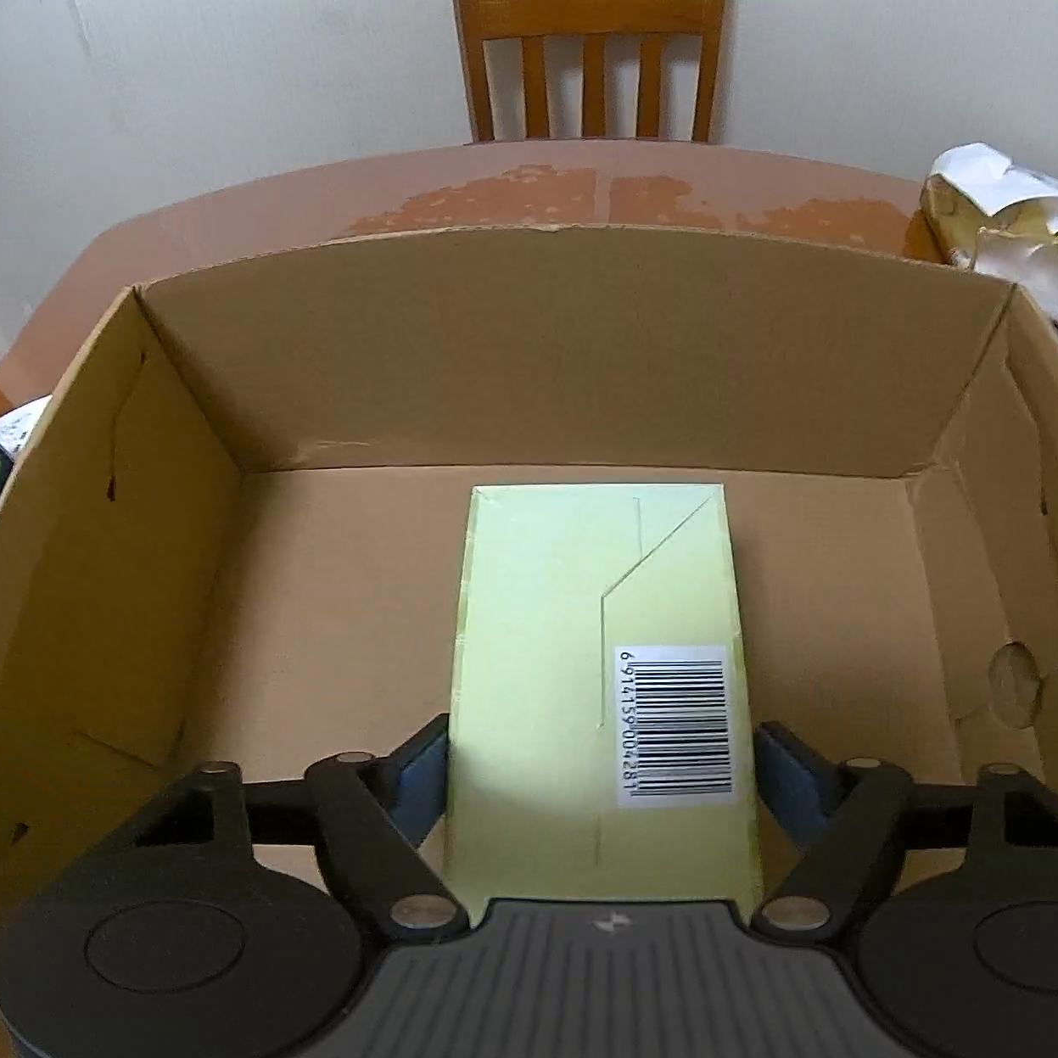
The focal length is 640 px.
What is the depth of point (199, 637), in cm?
19.5
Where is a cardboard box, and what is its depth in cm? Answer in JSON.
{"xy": [549, 340], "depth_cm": 18.0}
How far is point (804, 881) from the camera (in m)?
0.064
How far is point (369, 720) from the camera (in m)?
0.187
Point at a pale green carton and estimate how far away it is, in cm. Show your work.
Pixel: (604, 646)
Endpoints: (451, 697), (748, 697)
Apparent size = 748 − 451 = 297 px
Physical size ≈ 6.4 cm
Distance from the camera = focal length × physical size ÷ apparent size = 640 × 6.4 ÷ 297 = 13.8 cm
